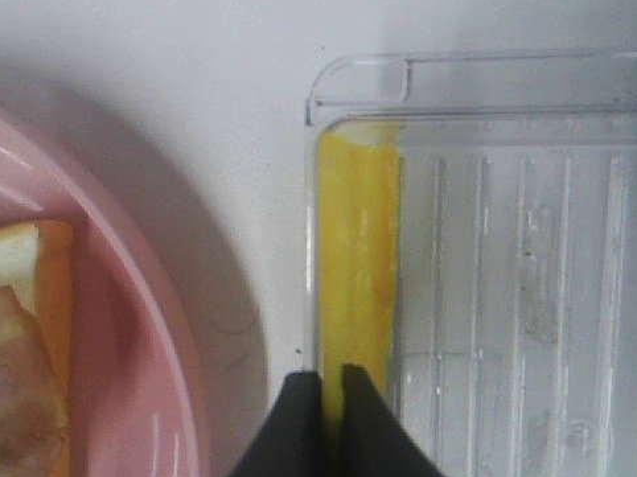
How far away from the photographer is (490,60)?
165mm

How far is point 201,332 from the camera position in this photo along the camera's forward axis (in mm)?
193

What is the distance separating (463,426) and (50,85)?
0.151 meters

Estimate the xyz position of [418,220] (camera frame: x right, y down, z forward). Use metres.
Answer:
(0.026, -0.005, 0.174)

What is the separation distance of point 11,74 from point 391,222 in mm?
119

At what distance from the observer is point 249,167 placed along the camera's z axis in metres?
0.184

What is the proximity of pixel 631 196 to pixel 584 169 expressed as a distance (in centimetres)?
1.3

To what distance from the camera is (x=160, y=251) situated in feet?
0.633

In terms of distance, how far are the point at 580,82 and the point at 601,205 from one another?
0.100 feet

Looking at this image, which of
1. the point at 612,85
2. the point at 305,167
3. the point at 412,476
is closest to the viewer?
the point at 412,476

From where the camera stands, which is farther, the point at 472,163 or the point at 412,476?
the point at 472,163

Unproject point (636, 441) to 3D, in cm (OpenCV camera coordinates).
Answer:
(8.2, 5.3, 17.2)

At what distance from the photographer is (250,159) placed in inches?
7.23

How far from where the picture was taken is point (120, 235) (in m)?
0.166

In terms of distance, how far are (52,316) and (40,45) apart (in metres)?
0.078

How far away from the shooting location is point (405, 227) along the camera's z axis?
0.175 meters

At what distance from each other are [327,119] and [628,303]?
9.0cm

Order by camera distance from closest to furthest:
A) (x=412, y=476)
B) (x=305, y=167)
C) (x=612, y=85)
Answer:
(x=412, y=476), (x=612, y=85), (x=305, y=167)

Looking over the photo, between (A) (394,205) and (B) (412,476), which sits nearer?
(B) (412,476)

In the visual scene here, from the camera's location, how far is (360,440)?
0.297 feet

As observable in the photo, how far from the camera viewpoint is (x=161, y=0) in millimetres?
182

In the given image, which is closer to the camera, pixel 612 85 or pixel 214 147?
pixel 612 85

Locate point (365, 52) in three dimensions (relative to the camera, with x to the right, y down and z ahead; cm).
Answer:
(1.2, -4.8, 17.2)
